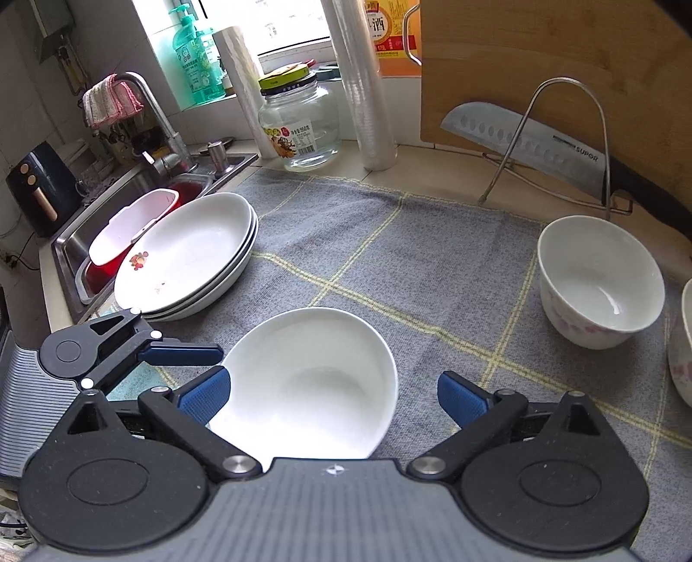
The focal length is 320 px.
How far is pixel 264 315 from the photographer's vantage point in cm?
28.6

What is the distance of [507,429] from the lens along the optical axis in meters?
0.072

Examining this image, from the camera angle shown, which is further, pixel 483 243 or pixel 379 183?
pixel 379 183

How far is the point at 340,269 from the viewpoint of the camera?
300 mm

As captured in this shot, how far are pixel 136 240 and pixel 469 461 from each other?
0.530 meters

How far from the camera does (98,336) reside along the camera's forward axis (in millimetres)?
164

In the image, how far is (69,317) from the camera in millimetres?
399

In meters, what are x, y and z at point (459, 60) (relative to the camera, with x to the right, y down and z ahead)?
(0.124, -0.237, 0.241)

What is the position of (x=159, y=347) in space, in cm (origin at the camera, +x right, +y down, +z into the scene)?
(-11.3, 3.3, 18.3)

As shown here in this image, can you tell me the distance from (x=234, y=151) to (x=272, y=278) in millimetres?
440

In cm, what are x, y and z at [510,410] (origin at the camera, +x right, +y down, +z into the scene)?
(5.0, 3.3, 7.8)

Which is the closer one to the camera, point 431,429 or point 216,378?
point 216,378

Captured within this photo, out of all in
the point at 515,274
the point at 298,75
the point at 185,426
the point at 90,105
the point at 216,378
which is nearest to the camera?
the point at 185,426

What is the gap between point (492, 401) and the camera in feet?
0.292

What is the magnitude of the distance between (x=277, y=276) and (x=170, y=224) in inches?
7.38

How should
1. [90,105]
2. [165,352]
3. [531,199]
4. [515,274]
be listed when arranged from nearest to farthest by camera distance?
[165,352] < [515,274] < [531,199] < [90,105]

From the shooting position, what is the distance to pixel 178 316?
27.8cm

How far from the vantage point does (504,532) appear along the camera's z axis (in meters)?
0.036

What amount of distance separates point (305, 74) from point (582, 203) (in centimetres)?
37.4

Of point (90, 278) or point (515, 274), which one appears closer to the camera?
point (515, 274)

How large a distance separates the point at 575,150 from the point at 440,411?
255mm

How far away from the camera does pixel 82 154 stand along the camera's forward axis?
97.6 centimetres

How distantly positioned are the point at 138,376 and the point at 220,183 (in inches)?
13.99
